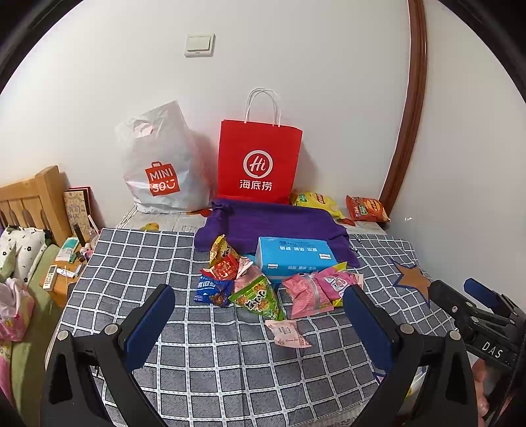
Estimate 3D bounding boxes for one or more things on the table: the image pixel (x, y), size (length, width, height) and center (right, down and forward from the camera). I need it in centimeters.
- green snack bag: [259, 297]; [9.0, 3.2, 5.8]; [-0.6, 13.9, 30.5] cm

